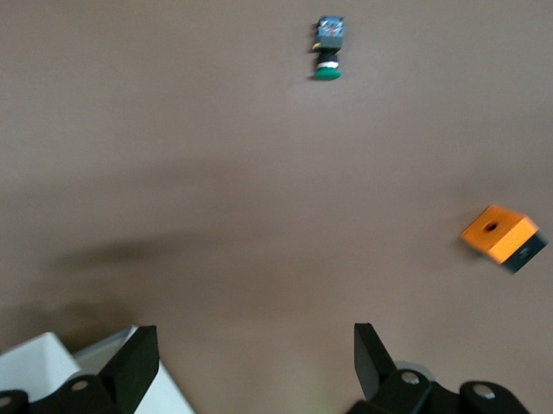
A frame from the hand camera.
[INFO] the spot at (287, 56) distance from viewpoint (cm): 49
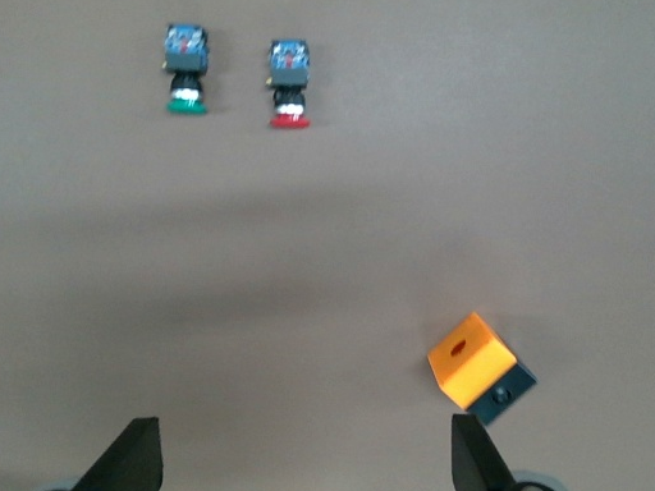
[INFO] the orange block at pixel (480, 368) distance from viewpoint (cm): 47
